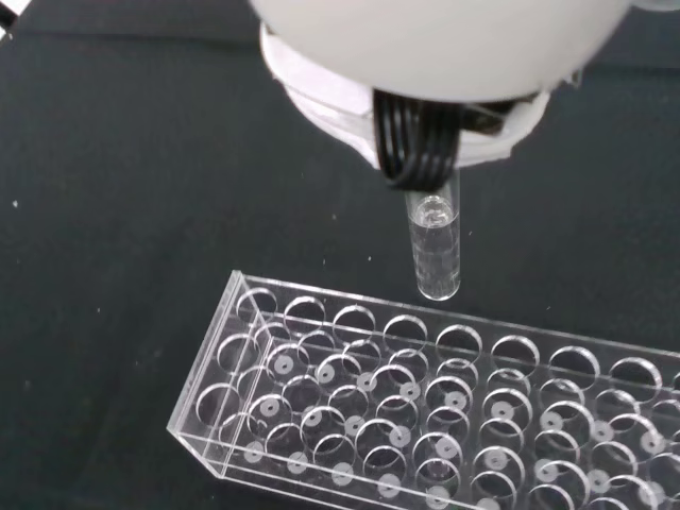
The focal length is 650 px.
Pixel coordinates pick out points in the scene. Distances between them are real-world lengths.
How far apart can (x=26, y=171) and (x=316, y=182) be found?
0.689ft

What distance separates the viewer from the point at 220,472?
0.33 metres

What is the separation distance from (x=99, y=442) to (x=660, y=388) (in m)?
0.29

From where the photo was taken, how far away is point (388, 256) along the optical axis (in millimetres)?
393

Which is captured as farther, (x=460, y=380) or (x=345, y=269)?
(x=345, y=269)

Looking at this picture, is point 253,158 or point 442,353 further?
point 253,158

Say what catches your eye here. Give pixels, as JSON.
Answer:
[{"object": "clear round-bottomed test tube", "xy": [435, 245]}]

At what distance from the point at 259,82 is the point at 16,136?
0.604 ft

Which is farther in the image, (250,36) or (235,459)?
(250,36)

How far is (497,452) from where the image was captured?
32.1 centimetres

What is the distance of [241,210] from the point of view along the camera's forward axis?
1.393 feet

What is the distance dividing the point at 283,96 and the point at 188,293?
172 mm

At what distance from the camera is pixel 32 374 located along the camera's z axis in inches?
14.80

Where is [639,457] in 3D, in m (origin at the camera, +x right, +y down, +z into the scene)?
(0.141, 0.096, 0.313)

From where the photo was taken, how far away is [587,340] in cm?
34.9

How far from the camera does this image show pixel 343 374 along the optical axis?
0.35 m

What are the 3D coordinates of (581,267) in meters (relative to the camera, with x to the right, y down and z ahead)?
(0.137, 0.006, 0.375)

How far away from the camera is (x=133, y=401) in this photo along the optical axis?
360mm
